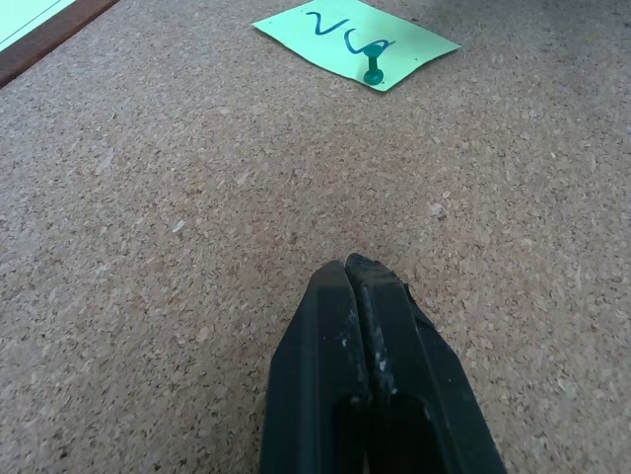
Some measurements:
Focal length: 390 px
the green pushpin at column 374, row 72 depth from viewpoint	153 mm
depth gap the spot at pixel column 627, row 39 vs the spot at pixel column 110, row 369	72 mm
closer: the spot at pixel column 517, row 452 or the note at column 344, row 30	the spot at pixel column 517, row 452
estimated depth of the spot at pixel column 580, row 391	89 mm
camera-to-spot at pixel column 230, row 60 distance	167 mm
